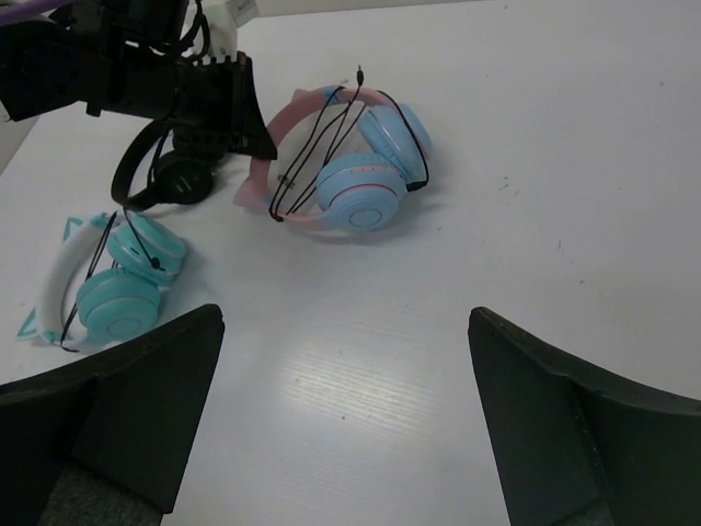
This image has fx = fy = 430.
**What's the camera depth reading for the light blue ear cup at (362, 189)? Reply in plain English.**
Roughly 406 millimeters from the viewpoint.

**What's the camera depth reading for the headphones at (117, 300)? Reply in plain English.**
Roughly 439 millimeters from the viewpoint.

**What's the camera depth reading for the pink headband? Reply in plain English.**
Roughly 503 millimeters from the viewpoint.

**The headphones at (117, 300) is to the right of the end effector, true?**
no

**Tell me which way, left or right, the TCP should go for the pink headband. Reply in plain English.**
Pretty sure it's left.

